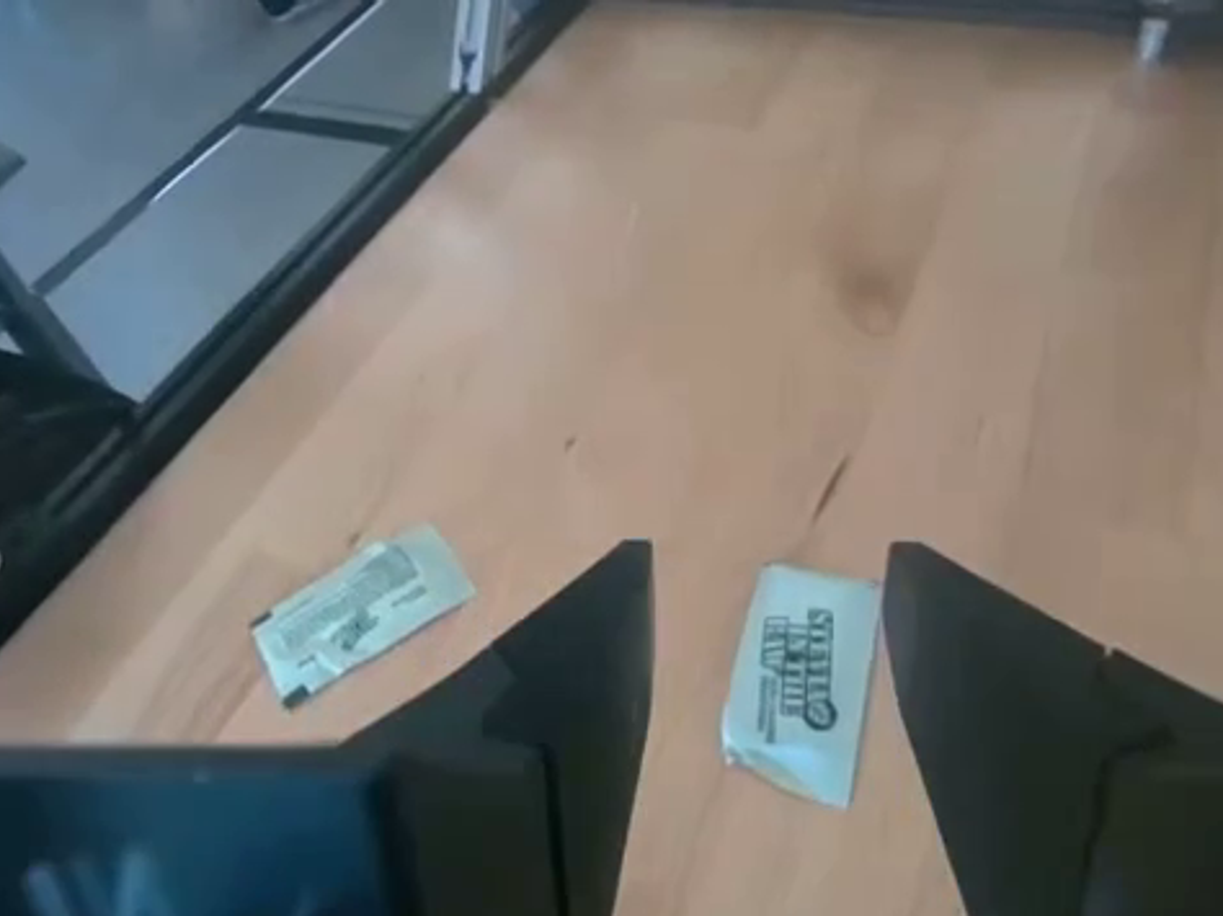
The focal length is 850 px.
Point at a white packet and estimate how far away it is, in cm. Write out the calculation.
Location: (795, 708)
Edges: (781, 785), (821, 572)
Size in pixels = sqrt((821 - 781)**2 + (785 - 572)**2) = 217 px
True size ~ 5.9 cm
Distance from the camera = focal length * true size / size in pixels = 850 * 5.9 / 217 = 23.1 cm
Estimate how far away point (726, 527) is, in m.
0.256
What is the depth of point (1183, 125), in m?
0.342
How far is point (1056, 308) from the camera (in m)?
0.292
